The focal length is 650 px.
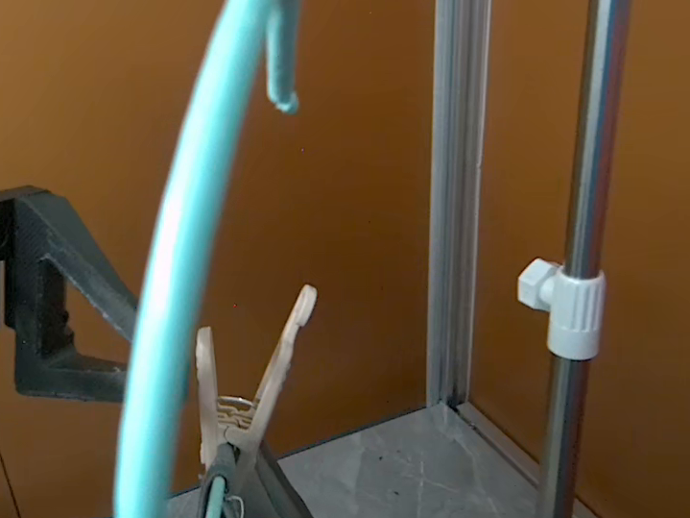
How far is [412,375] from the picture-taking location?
38.80 inches

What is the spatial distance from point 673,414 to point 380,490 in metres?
0.313

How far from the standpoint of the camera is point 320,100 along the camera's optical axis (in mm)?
747

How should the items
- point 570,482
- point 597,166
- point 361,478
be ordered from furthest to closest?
point 361,478 > point 570,482 > point 597,166

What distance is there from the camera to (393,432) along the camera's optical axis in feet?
3.044

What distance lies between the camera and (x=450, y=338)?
38.04 inches

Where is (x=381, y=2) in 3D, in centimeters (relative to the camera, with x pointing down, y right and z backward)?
(-26.2, 3.1, -74.2)

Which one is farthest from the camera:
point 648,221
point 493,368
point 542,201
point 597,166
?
point 493,368

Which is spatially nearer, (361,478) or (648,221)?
(648,221)

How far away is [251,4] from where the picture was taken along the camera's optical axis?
7.1 cm

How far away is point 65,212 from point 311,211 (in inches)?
23.79

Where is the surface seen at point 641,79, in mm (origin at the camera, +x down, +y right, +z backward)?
(-146, 242, -649)

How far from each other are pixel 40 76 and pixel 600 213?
18.98 inches

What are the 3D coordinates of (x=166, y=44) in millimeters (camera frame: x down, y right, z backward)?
(-204, -183, -633)

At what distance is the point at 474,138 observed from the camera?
0.846 m

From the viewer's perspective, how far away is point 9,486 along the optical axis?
2.405 feet

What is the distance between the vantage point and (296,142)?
751mm

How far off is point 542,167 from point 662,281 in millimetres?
161

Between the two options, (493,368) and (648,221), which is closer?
(648,221)

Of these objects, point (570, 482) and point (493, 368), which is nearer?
point (570, 482)

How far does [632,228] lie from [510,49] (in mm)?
217

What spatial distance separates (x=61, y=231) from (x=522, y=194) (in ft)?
2.254

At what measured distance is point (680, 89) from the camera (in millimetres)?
621
